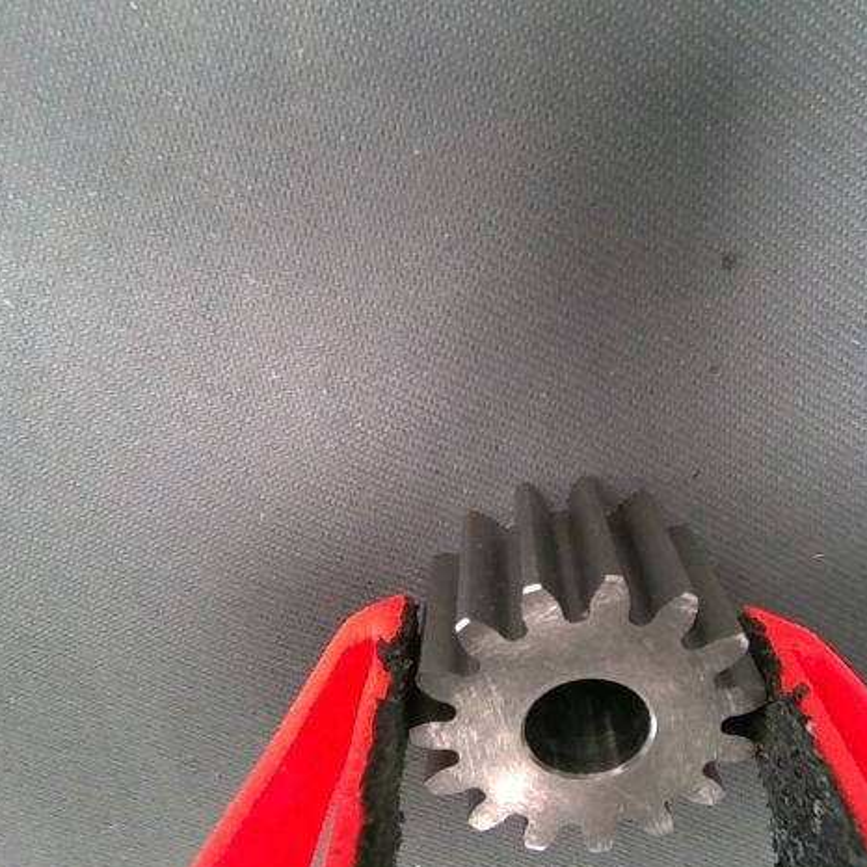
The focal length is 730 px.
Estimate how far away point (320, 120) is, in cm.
7.7
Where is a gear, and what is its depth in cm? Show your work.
Position in the image: (585, 646)
Edges: (422, 648), (761, 686)
Span in the image = √((761 − 422)² + (686 − 648)²) = 341 px
Real span ≈ 3.8 cm
Distance = focal length × real span / span in the image = 730 × 3.8 / 341 = 8.1 cm
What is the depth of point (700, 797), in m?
0.088
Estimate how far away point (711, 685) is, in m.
0.081
